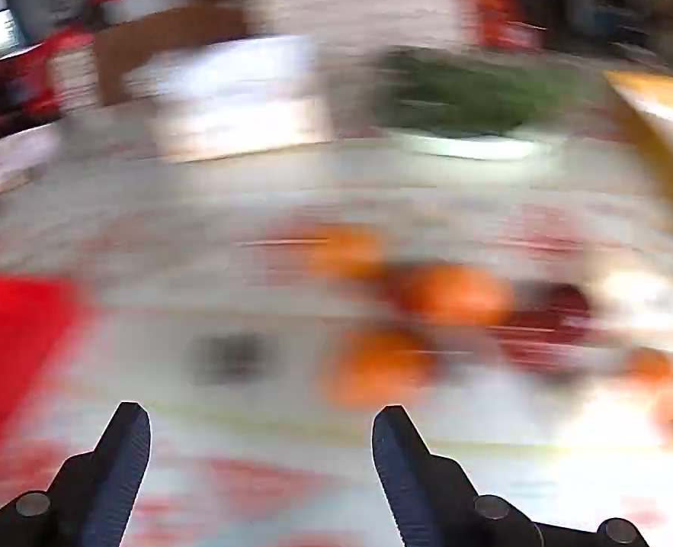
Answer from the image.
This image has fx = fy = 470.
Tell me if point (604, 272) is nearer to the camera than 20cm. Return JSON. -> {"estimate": false}
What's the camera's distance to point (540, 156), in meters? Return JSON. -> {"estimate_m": 0.371}
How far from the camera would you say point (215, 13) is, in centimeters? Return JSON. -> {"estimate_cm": 83.6}
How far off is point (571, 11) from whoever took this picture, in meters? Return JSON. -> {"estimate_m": 3.038}
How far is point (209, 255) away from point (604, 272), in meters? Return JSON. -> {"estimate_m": 0.270}
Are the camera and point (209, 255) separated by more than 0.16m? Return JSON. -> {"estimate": true}
